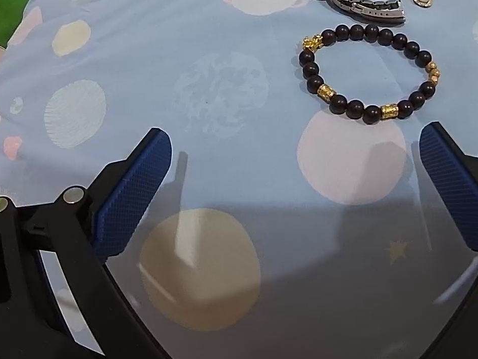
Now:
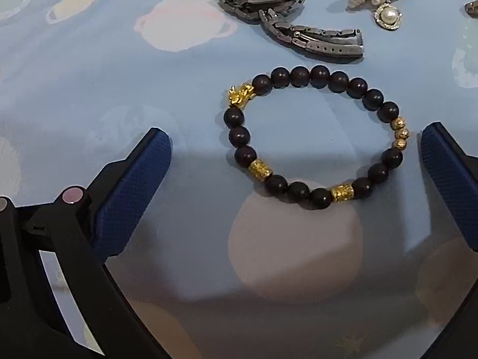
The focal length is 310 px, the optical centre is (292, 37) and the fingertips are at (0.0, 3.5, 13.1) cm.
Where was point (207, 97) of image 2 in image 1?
[284, 47]
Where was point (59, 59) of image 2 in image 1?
[154, 23]
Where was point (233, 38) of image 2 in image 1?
[305, 8]
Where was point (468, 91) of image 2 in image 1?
out of view
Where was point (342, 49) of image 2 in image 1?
[388, 13]
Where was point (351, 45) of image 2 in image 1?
[394, 10]
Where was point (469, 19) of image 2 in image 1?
out of view
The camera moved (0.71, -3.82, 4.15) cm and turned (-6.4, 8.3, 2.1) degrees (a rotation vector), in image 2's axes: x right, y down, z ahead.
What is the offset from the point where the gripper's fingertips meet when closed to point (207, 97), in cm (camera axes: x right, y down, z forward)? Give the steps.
In image 1: (284, 47)
Lens distortion: small
Corrected for the turn = (284, 47) rotated by (6.4, -8.3, -2.1) degrees = (238, 13)
Parallax in y = 13 − 97 = -84 px
Pixels from centre = 13 − 37 = -24 px
Depth = (focal length × move down − pixels from centre × move ahead) / parallax = (310 × (-3.82) − (-24) × 4.15) / (-84) = (-1184.2 − (-99.6)) / (-84) = -1084.6 / (-84) = 12.9 cm
Right of the camera ≈ -3.7 cm
Down from the camera ≈ 2.6 cm
From the fingertips = (right, down, depth) − fingertips = (-3.7, 2.6, 12.9) − (0.0, 3.5, 13.1) = (-3.7, -0.9, -0.2) cm
Would closing now pinch that exact spot? maybe
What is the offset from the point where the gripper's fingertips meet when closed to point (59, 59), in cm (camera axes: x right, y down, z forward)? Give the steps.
In image 1: (154, 23)
Lens distortion: too large to triangulate
Depth by eye ≈ 13.1 cm
Right of the camera ≈ -12.4 cm
Down from the camera ≈ 1.2 cm
From the fingertips = (right, down, depth) − fingertips = (-12.4, 1.2, 13.1) − (0.0, 3.5, 13.1) = (-12.4, -2.3, 0.0) cm
Would closing now pinch that exact spot? no
